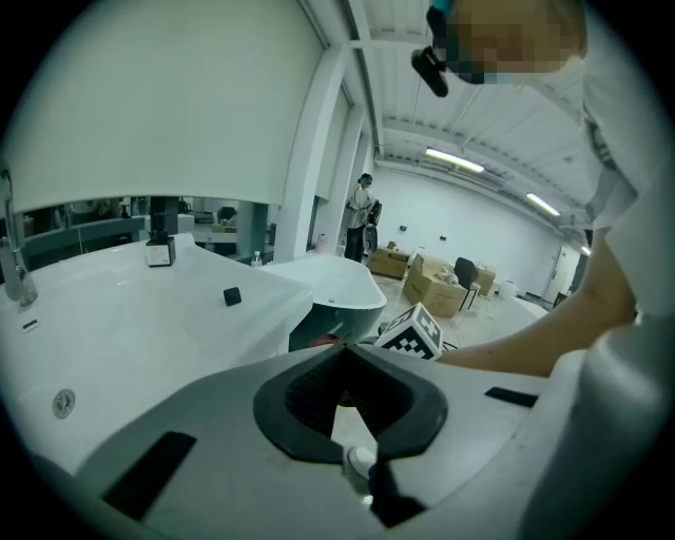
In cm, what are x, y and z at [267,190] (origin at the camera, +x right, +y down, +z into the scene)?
(-47.8, -51.6, 93.1)

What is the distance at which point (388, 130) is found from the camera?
2.18 metres

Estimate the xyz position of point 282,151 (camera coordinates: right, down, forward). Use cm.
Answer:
(-40.1, -81.2, 91.7)

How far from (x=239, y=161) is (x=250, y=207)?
623mm

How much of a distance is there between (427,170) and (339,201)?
2709 millimetres

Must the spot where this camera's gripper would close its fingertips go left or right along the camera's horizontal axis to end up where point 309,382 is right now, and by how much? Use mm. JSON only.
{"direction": "left", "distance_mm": 24}

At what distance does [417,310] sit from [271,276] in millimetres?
294

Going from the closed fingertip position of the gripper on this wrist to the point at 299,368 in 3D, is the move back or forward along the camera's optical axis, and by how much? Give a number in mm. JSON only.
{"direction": "back", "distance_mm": 36}

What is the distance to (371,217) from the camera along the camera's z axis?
226.5 centimetres

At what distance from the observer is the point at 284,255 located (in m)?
1.26

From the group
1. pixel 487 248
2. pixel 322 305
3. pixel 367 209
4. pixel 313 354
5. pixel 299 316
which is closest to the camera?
pixel 313 354

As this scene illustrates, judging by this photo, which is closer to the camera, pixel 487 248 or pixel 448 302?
pixel 448 302

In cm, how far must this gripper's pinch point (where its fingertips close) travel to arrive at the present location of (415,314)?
11.8

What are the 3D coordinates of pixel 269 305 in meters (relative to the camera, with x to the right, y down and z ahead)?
(-0.119, 0.062, 0.252)

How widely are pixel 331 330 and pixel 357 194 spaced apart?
219.6 cm

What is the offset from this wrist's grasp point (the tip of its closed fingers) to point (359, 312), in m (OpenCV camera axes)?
(0.057, 0.099, 0.424)

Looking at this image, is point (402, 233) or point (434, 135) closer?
point (434, 135)

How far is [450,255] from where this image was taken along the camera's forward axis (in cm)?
375.7

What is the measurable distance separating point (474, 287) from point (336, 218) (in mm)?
2377

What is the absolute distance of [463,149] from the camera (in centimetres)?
189.1

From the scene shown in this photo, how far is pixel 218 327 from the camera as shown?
0.19 m

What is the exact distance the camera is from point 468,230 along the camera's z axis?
346.8 cm

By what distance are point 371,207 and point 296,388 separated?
7.789 feet

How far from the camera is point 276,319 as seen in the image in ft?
0.73

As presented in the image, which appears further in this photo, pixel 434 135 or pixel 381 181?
pixel 381 181

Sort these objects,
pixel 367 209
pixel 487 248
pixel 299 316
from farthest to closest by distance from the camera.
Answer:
pixel 487 248
pixel 367 209
pixel 299 316

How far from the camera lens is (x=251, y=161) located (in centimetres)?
72.7
